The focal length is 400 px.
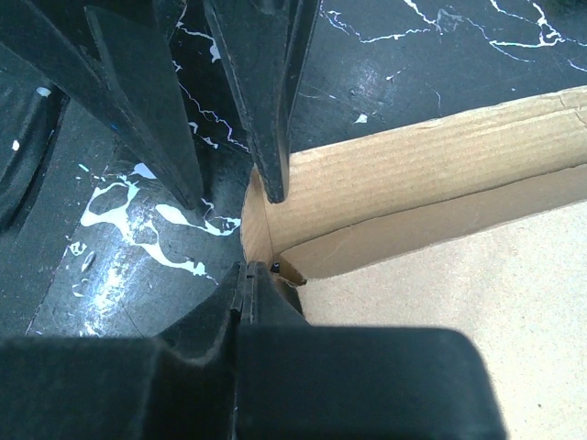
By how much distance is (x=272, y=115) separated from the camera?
0.113 m

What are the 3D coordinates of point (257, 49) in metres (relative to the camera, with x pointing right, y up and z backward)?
(-0.009, 0.041, -0.096)

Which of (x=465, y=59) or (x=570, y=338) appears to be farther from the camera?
(x=465, y=59)

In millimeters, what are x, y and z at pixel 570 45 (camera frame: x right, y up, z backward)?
(144, 91, -217)

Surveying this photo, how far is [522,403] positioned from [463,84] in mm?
146

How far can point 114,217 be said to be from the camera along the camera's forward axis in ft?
0.555

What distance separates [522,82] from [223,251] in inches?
6.85

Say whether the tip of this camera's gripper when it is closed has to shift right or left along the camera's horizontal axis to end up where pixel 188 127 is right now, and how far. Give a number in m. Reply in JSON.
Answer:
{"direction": "left", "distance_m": 0.022}

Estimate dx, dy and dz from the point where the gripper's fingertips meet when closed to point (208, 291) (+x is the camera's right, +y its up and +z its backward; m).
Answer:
(-0.020, -0.012, -0.026)

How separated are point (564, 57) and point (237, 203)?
187mm

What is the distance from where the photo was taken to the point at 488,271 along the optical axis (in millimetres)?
136

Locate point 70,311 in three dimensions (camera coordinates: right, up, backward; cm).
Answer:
(-9.6, -3.9, -16.3)

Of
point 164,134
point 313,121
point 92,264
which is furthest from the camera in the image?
point 313,121

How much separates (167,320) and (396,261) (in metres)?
0.102

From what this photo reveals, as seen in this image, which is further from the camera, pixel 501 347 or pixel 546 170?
pixel 546 170

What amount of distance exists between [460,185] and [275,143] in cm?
10.6

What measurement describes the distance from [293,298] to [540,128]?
0.146 meters

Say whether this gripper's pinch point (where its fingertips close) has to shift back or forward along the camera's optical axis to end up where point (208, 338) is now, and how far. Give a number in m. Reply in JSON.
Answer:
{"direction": "back", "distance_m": 0.072}

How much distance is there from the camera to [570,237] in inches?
5.61

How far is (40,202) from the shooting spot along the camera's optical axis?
17.0cm

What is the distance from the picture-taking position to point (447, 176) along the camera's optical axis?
0.184 meters

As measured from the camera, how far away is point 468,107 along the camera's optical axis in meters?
0.203

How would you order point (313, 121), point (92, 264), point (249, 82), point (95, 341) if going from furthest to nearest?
point (313, 121) → point (92, 264) → point (249, 82) → point (95, 341)

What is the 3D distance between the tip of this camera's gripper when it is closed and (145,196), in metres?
0.062

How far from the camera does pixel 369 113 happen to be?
0.194m

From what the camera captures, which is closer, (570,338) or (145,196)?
(570,338)

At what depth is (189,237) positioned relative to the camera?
17.5cm
